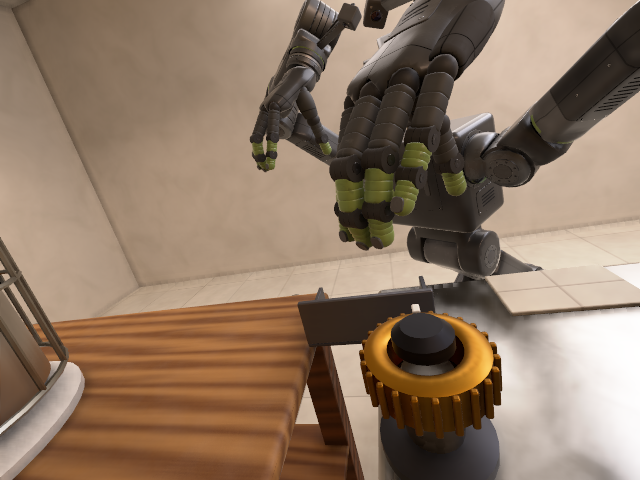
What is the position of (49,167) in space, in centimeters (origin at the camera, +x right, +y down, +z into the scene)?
(-264.8, -71.0, 288.2)

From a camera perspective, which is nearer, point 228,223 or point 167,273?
point 228,223

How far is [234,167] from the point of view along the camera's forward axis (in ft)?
9.578

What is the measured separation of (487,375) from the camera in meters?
0.222

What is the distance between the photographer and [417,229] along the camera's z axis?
2.954 feet

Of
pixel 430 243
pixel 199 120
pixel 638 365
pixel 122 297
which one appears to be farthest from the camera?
pixel 122 297

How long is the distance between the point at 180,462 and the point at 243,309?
0.339 meters

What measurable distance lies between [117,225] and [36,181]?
2.687 ft

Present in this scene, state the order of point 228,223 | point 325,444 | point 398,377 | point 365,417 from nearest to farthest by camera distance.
point 398,377, point 325,444, point 365,417, point 228,223

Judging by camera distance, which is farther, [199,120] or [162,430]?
[199,120]

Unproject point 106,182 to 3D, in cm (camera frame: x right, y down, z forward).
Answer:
(-235.2, -63.3, 324.3)

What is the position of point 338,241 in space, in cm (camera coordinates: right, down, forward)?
(18.8, 1.5, 299.0)

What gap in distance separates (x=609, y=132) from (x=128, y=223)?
4617 millimetres

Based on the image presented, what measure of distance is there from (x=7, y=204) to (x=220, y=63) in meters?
2.195

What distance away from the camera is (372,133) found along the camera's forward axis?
165 millimetres

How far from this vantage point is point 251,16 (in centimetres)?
244.4

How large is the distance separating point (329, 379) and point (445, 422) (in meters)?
0.466

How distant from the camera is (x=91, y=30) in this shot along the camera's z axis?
2714 mm

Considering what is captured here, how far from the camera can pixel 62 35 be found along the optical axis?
2.778 meters

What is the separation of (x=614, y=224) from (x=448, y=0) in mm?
3303

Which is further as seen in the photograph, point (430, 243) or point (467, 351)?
point (430, 243)

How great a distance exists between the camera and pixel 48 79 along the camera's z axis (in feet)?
9.689

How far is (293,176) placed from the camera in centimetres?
284.4
